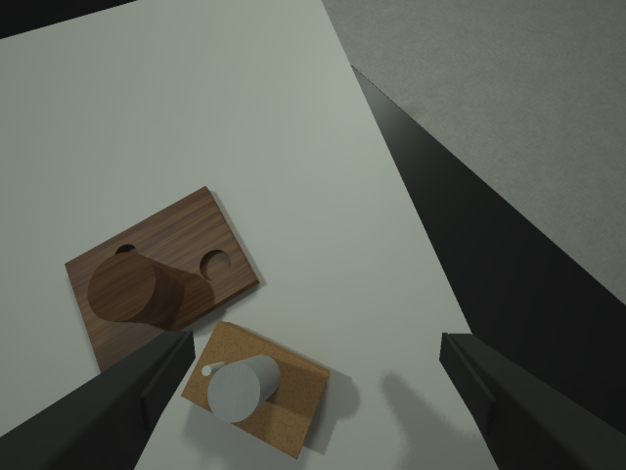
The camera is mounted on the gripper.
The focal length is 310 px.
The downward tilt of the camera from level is 72°.
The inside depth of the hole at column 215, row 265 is 0.5cm.
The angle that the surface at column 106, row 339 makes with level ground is 0°.
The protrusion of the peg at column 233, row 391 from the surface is 5.2cm.
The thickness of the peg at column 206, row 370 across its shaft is 0.5cm.
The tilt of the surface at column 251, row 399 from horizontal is 1°.
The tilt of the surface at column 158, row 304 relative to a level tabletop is 90°.
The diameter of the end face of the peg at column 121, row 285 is 4.1cm.
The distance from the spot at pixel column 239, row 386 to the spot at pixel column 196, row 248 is 11.9cm.
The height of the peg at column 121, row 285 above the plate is 3.7cm.
